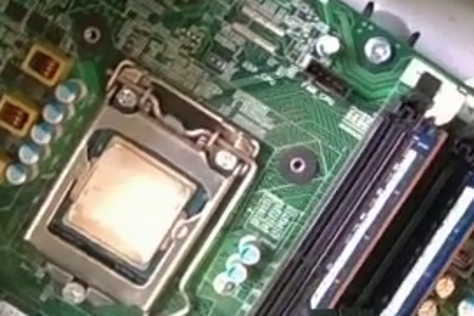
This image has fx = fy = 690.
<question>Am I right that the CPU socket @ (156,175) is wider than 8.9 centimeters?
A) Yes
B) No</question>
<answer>B) No</answer>
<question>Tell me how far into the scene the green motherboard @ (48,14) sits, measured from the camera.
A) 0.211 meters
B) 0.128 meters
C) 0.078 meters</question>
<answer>A) 0.211 meters</answer>
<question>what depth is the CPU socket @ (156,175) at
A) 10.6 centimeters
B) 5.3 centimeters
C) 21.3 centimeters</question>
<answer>C) 21.3 centimeters</answer>
